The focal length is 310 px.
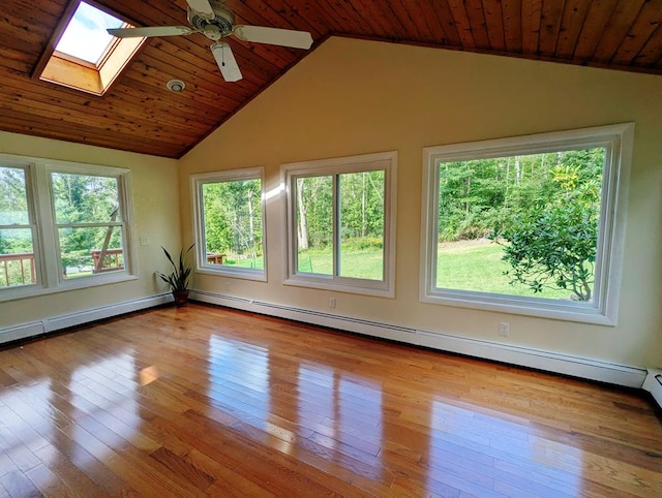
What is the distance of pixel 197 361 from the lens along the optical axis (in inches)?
117

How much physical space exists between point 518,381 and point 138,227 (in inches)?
200

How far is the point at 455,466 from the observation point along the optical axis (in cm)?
169

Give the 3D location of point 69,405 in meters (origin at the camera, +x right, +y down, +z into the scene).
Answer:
(-1.92, 1.15, 2.25)

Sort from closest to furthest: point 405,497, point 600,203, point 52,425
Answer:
point 405,497
point 52,425
point 600,203

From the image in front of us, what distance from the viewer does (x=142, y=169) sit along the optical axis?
457cm

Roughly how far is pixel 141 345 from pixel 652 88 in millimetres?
5054

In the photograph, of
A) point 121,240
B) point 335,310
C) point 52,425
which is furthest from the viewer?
point 121,240

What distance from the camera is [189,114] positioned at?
13.2 feet

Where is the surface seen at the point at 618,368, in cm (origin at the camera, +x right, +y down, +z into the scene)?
(230, 96, 246)

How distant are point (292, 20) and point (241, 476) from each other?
12.2 ft

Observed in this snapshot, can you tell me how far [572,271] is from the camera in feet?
8.76

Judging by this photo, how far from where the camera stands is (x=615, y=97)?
233cm

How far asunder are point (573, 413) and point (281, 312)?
3.13 m

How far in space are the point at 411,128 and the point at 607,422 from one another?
2.81 m

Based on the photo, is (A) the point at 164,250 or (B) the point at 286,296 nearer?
(B) the point at 286,296

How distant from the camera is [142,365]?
2.87m

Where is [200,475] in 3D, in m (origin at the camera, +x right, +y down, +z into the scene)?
(-0.70, 1.21, 1.64)

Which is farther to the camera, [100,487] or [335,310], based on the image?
[335,310]

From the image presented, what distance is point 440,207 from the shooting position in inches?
122

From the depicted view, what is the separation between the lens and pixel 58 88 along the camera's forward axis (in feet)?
9.87

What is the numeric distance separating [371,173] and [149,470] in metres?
3.09

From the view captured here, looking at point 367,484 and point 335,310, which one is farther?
point 335,310
